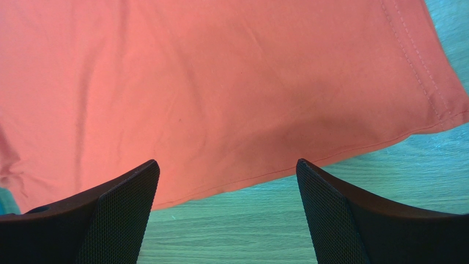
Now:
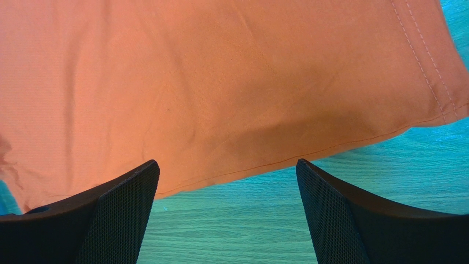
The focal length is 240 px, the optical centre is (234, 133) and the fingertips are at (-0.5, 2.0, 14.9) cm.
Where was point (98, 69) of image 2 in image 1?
[112, 82]
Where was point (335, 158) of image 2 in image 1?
[341, 164]
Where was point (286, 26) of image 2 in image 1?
[293, 43]
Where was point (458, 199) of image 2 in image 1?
[459, 202]
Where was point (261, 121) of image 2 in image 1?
[269, 130]
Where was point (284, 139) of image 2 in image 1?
[292, 147]
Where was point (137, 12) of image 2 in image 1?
[152, 30]
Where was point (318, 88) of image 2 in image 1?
[324, 99]
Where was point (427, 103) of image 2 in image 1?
[426, 112]
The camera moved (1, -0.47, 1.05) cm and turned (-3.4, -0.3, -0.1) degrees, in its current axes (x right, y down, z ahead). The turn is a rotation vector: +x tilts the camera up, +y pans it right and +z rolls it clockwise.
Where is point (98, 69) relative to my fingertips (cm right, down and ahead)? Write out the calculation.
Same point in image 1: (112, 82)
Lens distortion: small
Without the rotation = (112, 82) rotated by (3.4, 0.3, 0.1) degrees = (112, 67)
Parallax in x = 112 - 98 = 14 px
Pixels from centre = 112 - 234 = -122 px
Depth = (focal length * move right - pixels from centre * move ahead) / parallax = (240 * 1 - (-122) * 1.05) / 14 = (240 - (-128.1)) / 14 = 368.1 / 14 = 26.3 cm
Right of the camera: about -15.1 cm
Down from the camera: about -7.1 cm
Offset = (right, down, depth) - fingertips = (-15.1, -7.1, 26.3) - (-0.5, 2.0, 14.9) = (-14.6, -9.1, 11.4) cm
Between the fingers? no
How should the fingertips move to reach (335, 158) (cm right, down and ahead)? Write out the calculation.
Same point in image 1: (341, 164)
Lens distortion: small
Without the rotation = (341, 164) rotated by (3.4, 0.3, 0.1) degrees = (342, 150)
Parallax in y = 150 - 158 = -8 px, too small to triangulate
Depth by eye: about 18.0 cm
Right of the camera = (x - centre x) * depth / focal length = (335 - 234) * 18.0 / 240 = 7.6 cm
Down from the camera = (y - centre y) * depth / focal length = (158 - 133) * 18.0 / 240 = 1.9 cm
Offset = (right, down, depth) - fingertips = (7.6, 1.9, 18.0) - (-0.5, 2.0, 14.9) = (8.1, -0.1, 3.1) cm
Between the fingers? no
